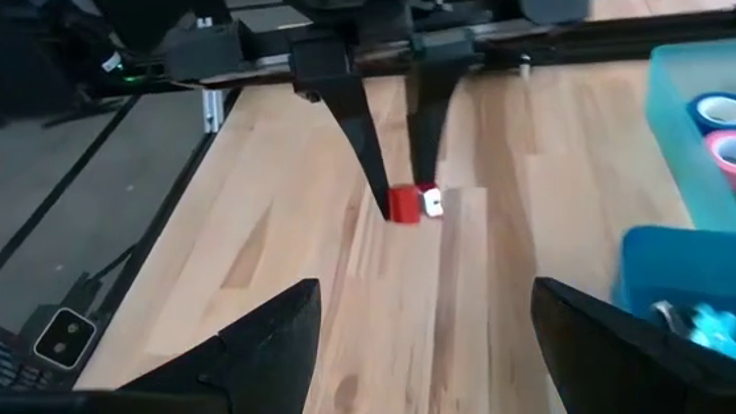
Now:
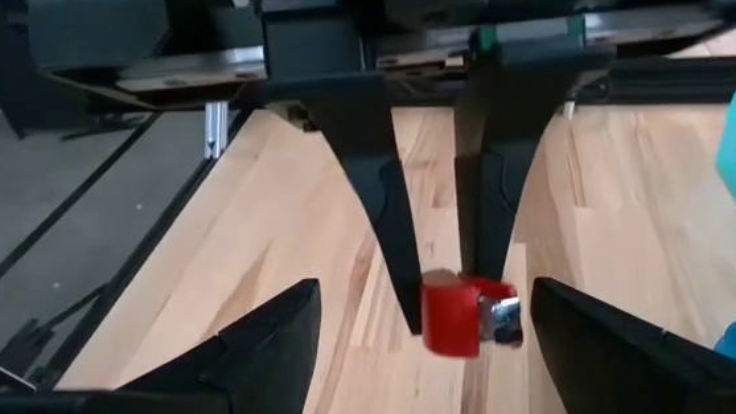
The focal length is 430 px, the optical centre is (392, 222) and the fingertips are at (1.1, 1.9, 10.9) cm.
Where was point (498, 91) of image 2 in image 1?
[425, 76]
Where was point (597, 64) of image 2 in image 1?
[475, 61]
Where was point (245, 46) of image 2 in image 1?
[274, 55]
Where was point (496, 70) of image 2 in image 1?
[426, 64]
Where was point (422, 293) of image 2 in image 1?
[389, 194]
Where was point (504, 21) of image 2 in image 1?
[431, 32]
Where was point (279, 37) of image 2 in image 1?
[300, 53]
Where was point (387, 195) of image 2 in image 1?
[366, 139]
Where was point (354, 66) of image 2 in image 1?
[343, 68]
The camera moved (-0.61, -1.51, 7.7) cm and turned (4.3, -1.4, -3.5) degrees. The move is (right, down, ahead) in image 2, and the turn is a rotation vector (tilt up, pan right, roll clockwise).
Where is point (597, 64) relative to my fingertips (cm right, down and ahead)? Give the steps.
Match in image 1: (475, 61)
Lens distortion: small
With the camera's turn undone = (475, 61) rotated by (-4.3, 1.4, 3.5) degrees = (492, 102)
Disparity in x = 492 - 597 = -105 px
Pixels from centre = 492 - 392 = 100 px
Depth = (focal length · move right - pixels from centre · move ahead) / disparity = (430 · (-0.61) - 100 · 7.7) / (-105) = (-262.3 - 770) / (-105) = -1032.3 / (-105) = 9.8 cm
Right of the camera = (x - centre x) · depth / focal length = (597 - 392) · 9.8 / 430 = 4.7 cm
Down from the camera = (y - centre y) · depth / focal length = (64 - 222) · 9.8 / 430 = -3.6 cm
From the fingertips = (right, down, depth) - fingertips = (4.7, -3.6, 9.8) - (1.1, 1.9, 10.9) = (3.6, -5.5, -1.1) cm
Between the fingers? no
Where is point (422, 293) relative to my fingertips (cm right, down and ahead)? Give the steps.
Match in image 1: (389, 194)
Lens distortion: small
With the camera's turn undone = (389, 194) rotated by (-4.3, 1.4, 3.5) degrees = (400, 226)
Disparity in y = 226 - 293 = -67 px
Pixels from centre = 226 - 222 = 4 px
Depth = (focal length · move down - pixels from centre · move ahead) / disparity = (430 · (-1.51) - 4 · 7.7) / (-67) = (-649.3 - 30.8) / (-67) = -680.1 / (-67) = 10.2 cm
Right of the camera = (x - centre x) · depth / focal length = (422 - 392) · 10.2 / 430 = 0.7 cm
Down from the camera = (y - centre y) · depth / focal length = (293 - 222) · 10.2 / 430 = 1.7 cm
From the fingertips = (right, down, depth) - fingertips = (0.7, 1.7, 10.2) - (1.1, 1.9, 10.9) = (-0.4, -0.2, -0.7) cm
Between the fingers? yes
